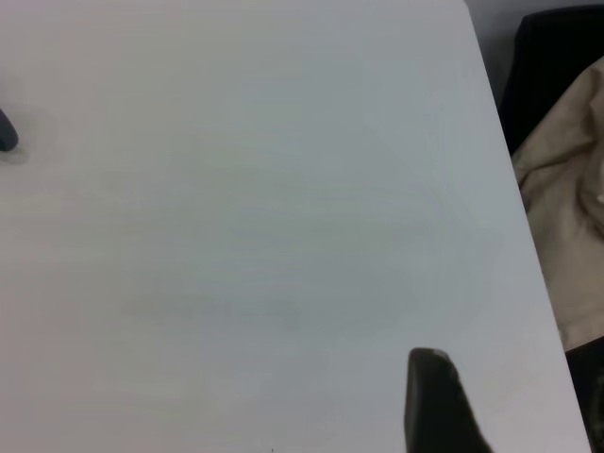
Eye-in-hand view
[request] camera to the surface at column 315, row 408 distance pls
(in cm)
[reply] 46.4cm or so.
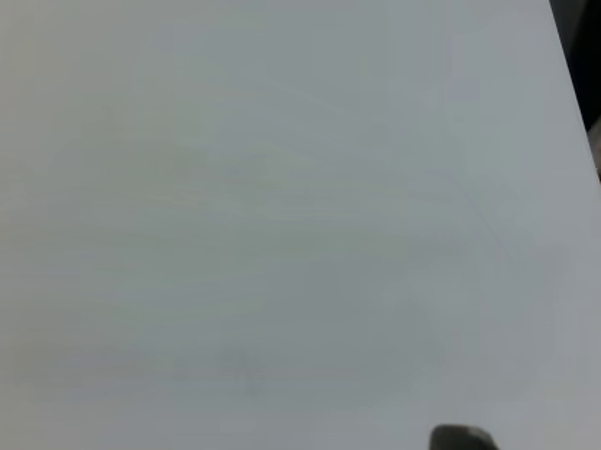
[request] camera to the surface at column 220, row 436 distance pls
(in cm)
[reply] 47.9cm or so.
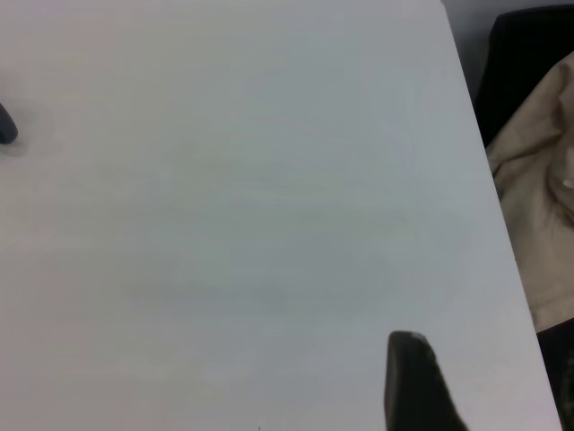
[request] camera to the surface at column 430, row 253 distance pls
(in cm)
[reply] 53.9cm or so.
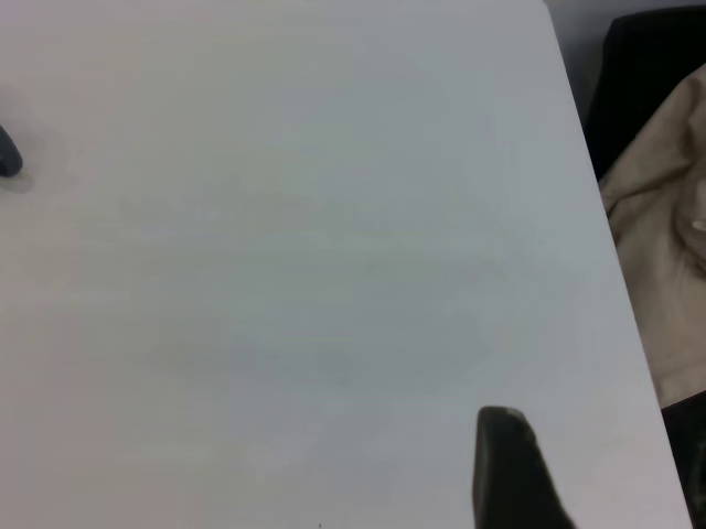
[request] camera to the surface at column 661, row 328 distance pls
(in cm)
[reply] 67.1cm or so.
